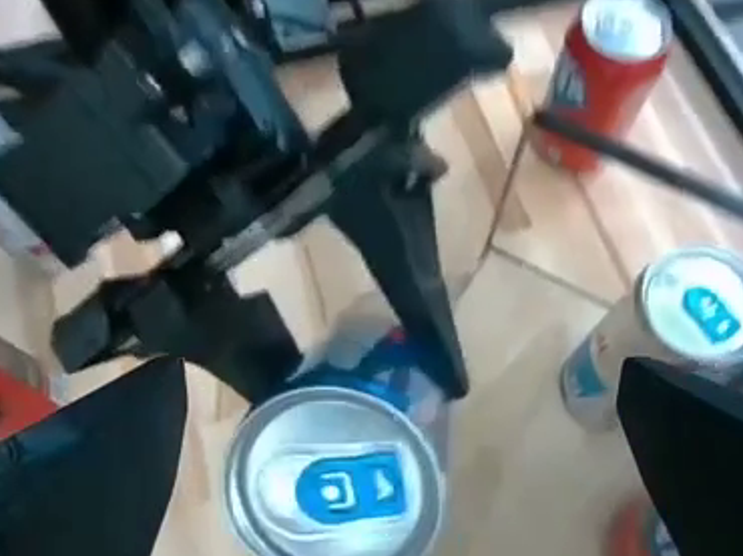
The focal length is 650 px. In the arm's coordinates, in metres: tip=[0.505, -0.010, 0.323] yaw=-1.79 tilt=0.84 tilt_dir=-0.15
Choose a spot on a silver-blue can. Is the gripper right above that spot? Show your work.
Silver-blue can: pixel (336, 456)
Where the gripper would land: (419, 447)
Error right in the image ≈ -0.019 m
Error up in the image ≈ -0.001 m
Image right, in the arm's axes = (cos(yaw), sin(yaw)) = (cos(-1.79), sin(-1.79)) = (-0.217, -0.976)
Image up, in the arm's axes = (-sin(yaw), cos(yaw)) = (0.976, -0.217)
Move = error right × image right + error up × image up = -0.019 × (-0.217, -0.976) + (-0.001) × (0.976, -0.217) = (0.003, 0.019) m
Target = tip + move = (0.505, -0.010) + (0.003, 0.019) = (0.508, 0.009) m
Length of the move = √(0.003² + 0.019²) = 0.019 m
Lined up (within 0.02 m)? 0.019 < 0.02, so yes
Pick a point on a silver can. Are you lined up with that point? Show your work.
Silver can: pixel (689, 316)
Where the gripper would land: (419, 447)
Error right in the image ≈ 0.113 m
Error up in the image ≈ 0.074 m
Image right, in the arm's axes = (cos(yaw), sin(yaw)) = (cos(-1.79), sin(-1.79)) = (-0.217, -0.976)
Image up, in the arm's axes = (-sin(yaw), cos(yaw)) = (0.976, -0.217)
Move = error right × image right + error up × image up = 0.113 × (-0.217, -0.976) + 0.074 × (0.976, -0.217) = (0.048, -0.126) m
Target = tip + move = (0.505, -0.010) + (0.048, -0.126) = (0.553, -0.136) m
Length of the move = √(0.048² + (-0.126)²) = 0.135 m
Lined up (within 0.02 m)? 0.135 ≥ 0.02, so no
